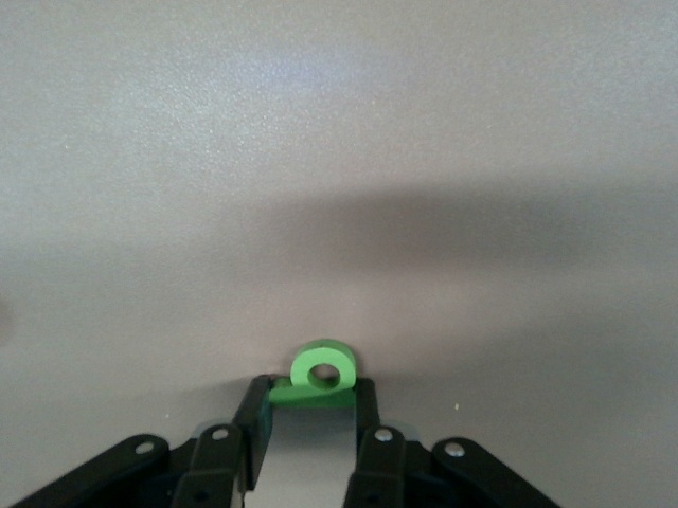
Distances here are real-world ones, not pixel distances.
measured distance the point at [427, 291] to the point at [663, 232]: 3 inches.
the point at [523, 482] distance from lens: 4 inches.
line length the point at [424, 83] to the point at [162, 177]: 4 inches.
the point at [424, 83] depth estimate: 5 inches.
